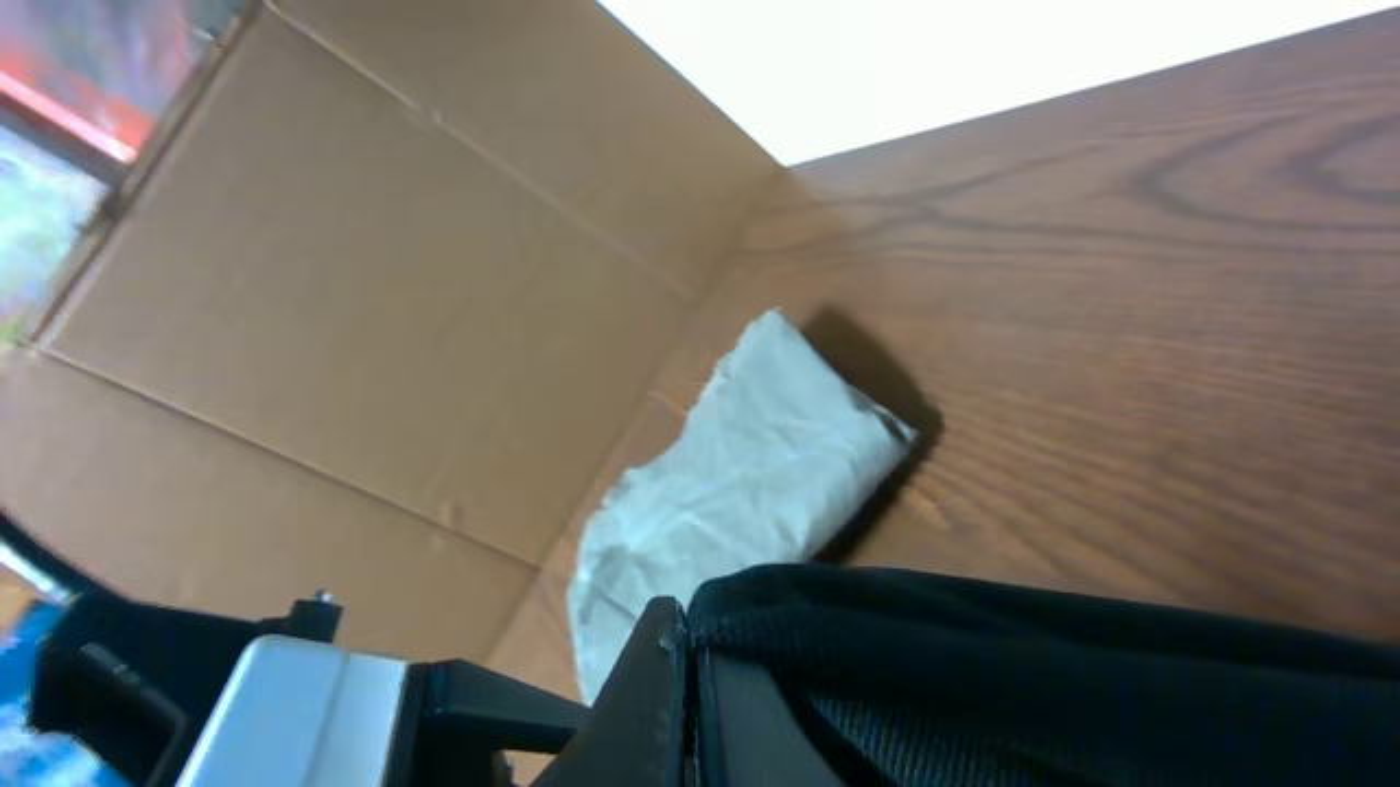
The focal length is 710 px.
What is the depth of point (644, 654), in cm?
7.4
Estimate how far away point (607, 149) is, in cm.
82.0
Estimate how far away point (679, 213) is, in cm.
86.9
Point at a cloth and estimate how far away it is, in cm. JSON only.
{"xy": [740, 501], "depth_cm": 48.3}
